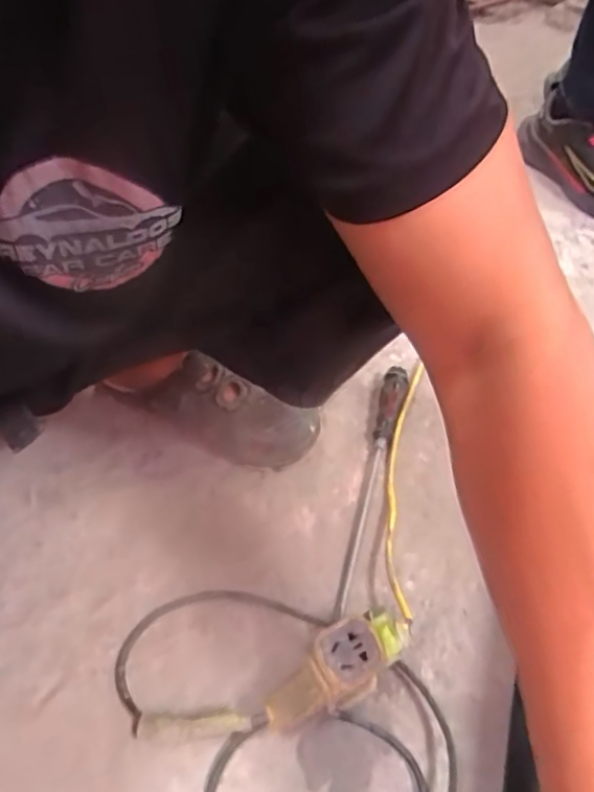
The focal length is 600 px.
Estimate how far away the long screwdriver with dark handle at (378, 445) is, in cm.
62.6
